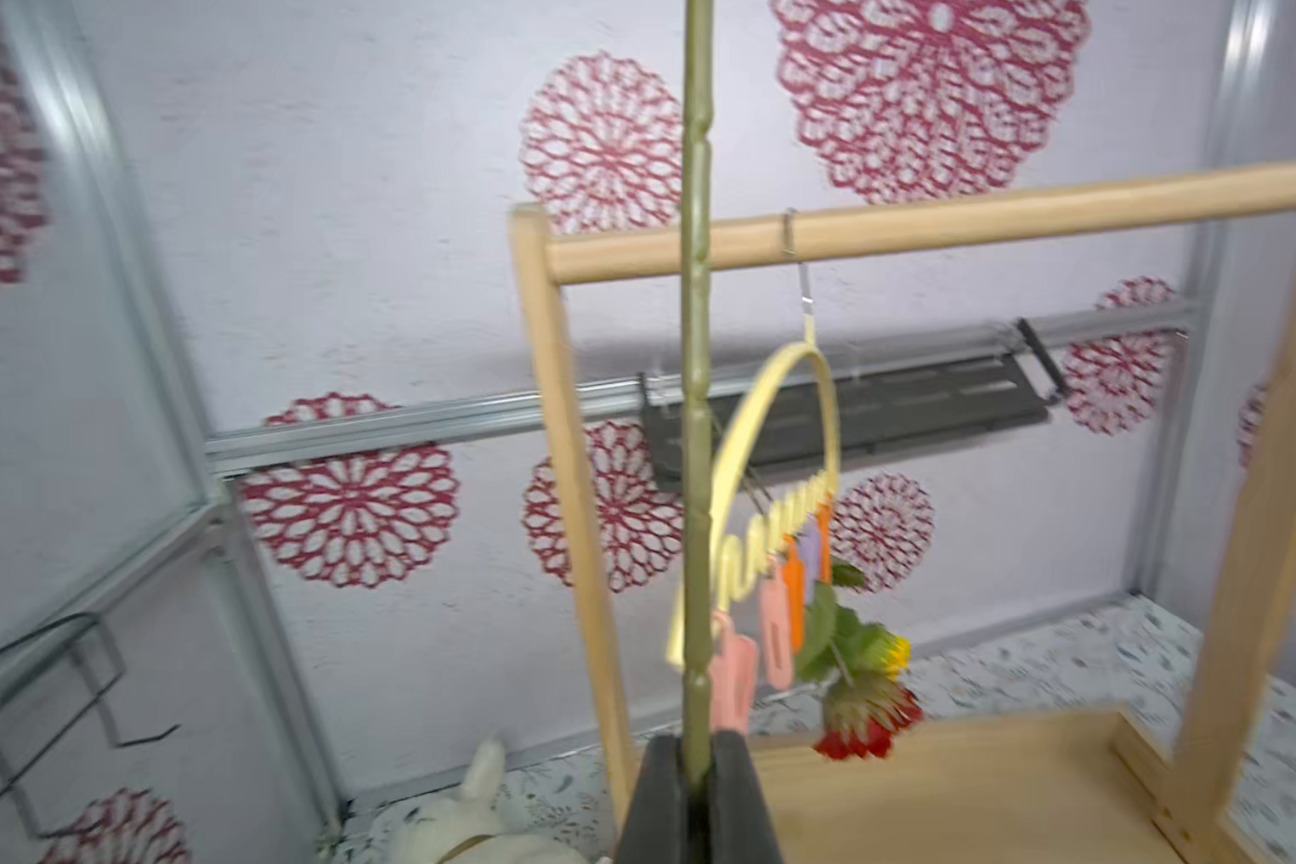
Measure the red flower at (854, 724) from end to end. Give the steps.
True size ≈ 7.7 cm
Endpoints: (825, 755), (895, 683)
Size in the image = √((895 - 825)² + (755 - 683)²) = 100 px
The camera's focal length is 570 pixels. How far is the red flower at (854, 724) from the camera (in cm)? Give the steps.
Depth = focal length · true size / size in the image = 570 · 7.7 / 100 = 43.9 cm
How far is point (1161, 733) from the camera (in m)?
0.669
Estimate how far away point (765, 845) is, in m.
0.068
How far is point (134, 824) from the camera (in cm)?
44.3
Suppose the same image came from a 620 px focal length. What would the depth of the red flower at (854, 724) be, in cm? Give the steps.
Depth = focal length · true size / size in the image = 620 · 7.7 / 100 = 47.7 cm
